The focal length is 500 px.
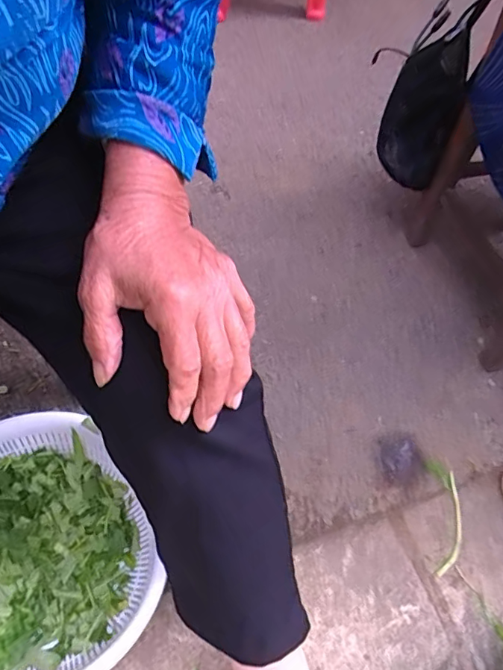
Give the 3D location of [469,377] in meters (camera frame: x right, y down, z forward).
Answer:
(0.330, 0.065, 0.753)

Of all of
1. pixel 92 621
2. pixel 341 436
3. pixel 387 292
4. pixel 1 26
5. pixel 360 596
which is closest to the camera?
pixel 1 26

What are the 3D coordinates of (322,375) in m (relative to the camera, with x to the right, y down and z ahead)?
(0.105, 0.060, 0.738)

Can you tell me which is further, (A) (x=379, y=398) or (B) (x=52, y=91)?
(A) (x=379, y=398)

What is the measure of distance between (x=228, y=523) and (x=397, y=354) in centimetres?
48.1

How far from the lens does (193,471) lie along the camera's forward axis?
1.125 ft

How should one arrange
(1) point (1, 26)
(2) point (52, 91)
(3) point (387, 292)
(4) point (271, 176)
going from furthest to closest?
(4) point (271, 176), (3) point (387, 292), (2) point (52, 91), (1) point (1, 26)

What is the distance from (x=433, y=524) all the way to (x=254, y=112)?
0.900 metres

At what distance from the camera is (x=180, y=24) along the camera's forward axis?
307 mm

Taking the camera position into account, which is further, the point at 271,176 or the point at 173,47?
the point at 271,176

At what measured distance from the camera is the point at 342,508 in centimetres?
64.2

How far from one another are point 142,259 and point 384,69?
1045mm

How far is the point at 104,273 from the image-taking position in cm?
28.9

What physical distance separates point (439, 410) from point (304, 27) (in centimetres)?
113.8

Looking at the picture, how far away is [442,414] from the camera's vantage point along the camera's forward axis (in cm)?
72.1

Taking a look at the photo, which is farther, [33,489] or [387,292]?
[387,292]

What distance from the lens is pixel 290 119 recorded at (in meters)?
1.075

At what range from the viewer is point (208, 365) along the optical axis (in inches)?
11.63

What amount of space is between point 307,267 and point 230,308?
55.4 cm

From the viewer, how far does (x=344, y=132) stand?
1.061m

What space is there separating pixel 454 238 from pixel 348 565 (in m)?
0.533

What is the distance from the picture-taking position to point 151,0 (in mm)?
300

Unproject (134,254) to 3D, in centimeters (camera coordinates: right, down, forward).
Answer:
(-6.8, -4.7, 28.9)
